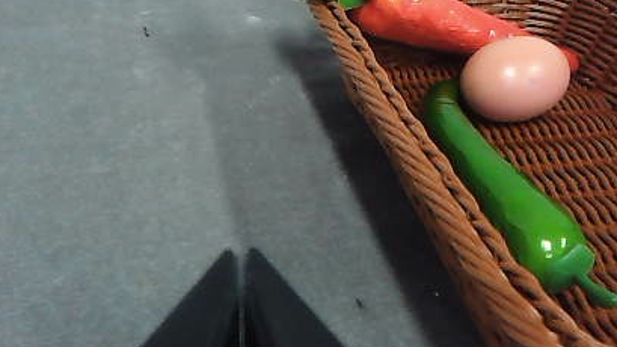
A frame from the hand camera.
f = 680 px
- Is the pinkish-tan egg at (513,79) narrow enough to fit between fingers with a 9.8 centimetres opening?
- Yes
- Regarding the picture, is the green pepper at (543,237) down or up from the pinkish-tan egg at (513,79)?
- Down
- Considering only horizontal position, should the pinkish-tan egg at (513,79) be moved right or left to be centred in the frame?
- Left
